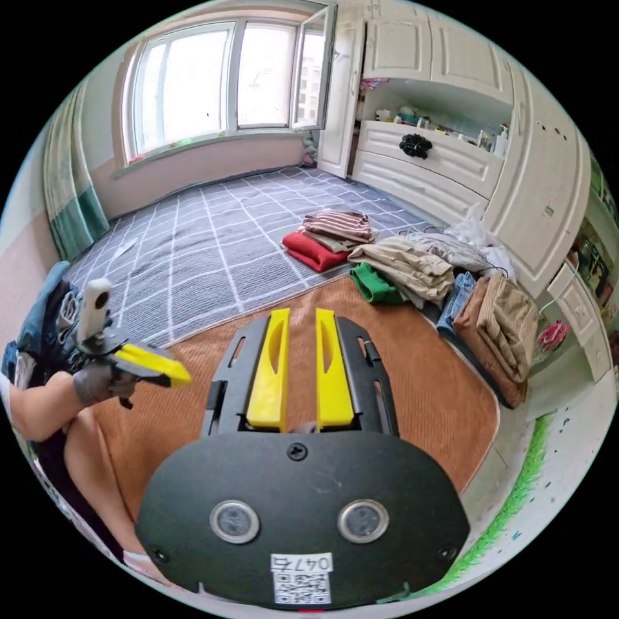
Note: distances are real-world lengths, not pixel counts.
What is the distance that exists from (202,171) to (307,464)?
1988 millimetres

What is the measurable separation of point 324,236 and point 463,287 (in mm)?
522

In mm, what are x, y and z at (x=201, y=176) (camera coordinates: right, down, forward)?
(-1001, -1243, 1184)

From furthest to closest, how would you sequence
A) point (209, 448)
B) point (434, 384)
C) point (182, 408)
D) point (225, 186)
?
point (225, 186)
point (434, 384)
point (182, 408)
point (209, 448)

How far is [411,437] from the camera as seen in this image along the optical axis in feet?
0.932

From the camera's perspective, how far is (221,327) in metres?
0.414

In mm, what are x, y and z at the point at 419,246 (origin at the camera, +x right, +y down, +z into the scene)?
(389, -236, 554)

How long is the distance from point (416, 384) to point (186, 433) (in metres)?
0.504

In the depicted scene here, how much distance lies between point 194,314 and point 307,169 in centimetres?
178.8

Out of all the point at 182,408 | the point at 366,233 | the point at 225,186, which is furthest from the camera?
the point at 225,186

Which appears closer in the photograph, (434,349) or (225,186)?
(434,349)

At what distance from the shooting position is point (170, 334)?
379 mm

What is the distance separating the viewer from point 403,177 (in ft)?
2.960

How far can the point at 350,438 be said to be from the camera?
0.048m

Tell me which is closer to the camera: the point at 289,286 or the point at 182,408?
the point at 182,408

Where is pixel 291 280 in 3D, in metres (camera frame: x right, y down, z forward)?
(-0.060, -0.097, 0.539)

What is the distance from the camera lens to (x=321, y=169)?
144.9 cm

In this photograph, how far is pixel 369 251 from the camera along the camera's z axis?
0.530m

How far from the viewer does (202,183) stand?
1.205m

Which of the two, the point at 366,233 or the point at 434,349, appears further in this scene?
the point at 366,233

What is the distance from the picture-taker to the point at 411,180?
0.870 m

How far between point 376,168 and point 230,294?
1344mm

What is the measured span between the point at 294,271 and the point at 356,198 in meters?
0.901
